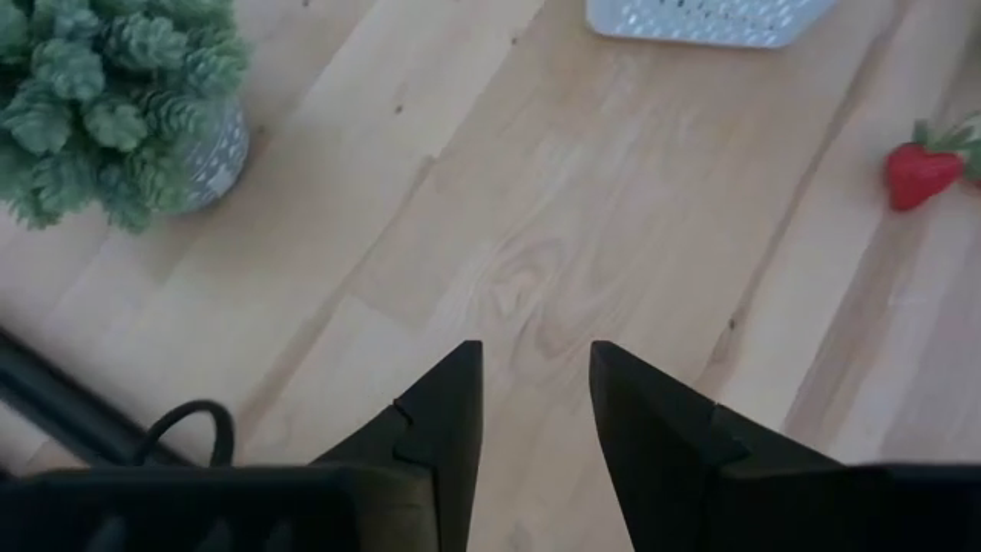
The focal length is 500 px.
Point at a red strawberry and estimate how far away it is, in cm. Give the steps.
Position in the image: (921, 170)
Endpoints: (903, 144), (933, 194)
Apparent span = sqrt((933 - 903)^2 + (194 - 144)^2) = 58 px
Actual span ≈ 3.0 cm
Depth = focal length * actual span / apparent span = 500 * 3.0 / 58 = 25.9 cm
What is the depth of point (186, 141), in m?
0.21
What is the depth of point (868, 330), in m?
0.26
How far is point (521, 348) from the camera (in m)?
0.27
